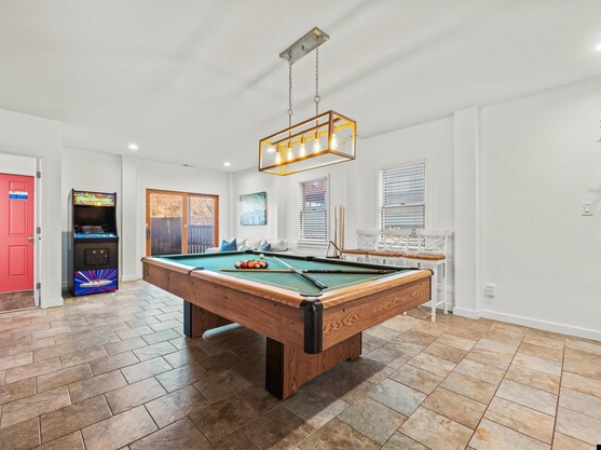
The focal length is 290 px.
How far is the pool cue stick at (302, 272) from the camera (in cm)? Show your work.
Edge pixels: (273, 256), (325, 288)
Real size ≈ 43.6 cm
Size in the image = √((325 − 273)² + (288 − 256)²) = 61 px
Depth = focal length × real size / size in the image = 290 × 43.6 / 61 = 207.3 cm
